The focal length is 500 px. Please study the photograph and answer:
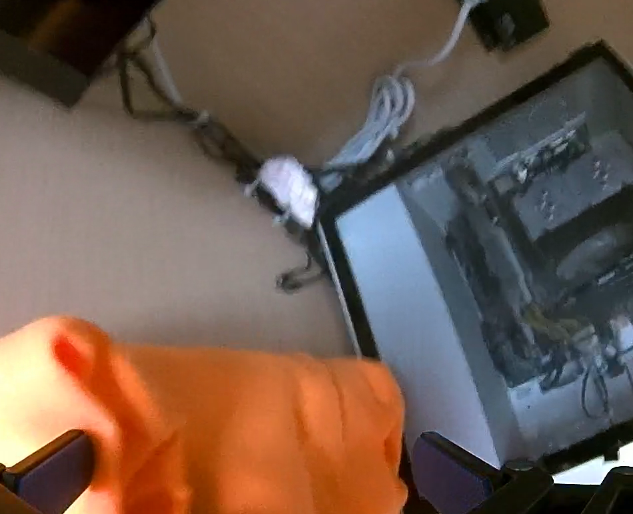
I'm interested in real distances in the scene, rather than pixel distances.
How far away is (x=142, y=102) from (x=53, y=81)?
234 mm

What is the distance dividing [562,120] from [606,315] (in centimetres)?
19.7

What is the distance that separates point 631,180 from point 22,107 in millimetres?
512

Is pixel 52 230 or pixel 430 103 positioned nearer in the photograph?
pixel 52 230

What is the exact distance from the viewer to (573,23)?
49.0 cm

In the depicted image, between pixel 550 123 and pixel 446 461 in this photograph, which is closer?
pixel 446 461

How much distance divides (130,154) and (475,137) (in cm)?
34.3

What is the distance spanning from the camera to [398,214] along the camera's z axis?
533 mm

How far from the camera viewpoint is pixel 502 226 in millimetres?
463

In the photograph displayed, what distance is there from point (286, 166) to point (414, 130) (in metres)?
0.168

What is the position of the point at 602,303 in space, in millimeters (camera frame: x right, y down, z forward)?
(258, 32, 391)

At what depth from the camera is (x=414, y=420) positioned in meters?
0.441

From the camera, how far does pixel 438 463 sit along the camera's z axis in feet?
0.396

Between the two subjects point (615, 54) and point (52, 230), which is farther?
point (615, 54)

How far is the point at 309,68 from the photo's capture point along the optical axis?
0.485 meters

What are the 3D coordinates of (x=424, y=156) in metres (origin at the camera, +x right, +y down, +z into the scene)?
(0.119, -0.112, 0.531)

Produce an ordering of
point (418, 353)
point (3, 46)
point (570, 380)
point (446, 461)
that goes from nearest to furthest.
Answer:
point (446, 461) → point (3, 46) → point (570, 380) → point (418, 353)

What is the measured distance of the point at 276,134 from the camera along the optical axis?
0.549 metres

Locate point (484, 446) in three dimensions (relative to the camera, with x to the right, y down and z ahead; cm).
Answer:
(14.9, 15.8, 39.0)

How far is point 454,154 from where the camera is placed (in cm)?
51.1

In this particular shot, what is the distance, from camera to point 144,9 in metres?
0.187

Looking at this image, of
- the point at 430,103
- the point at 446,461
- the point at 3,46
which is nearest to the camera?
the point at 446,461

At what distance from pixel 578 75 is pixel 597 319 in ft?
0.820
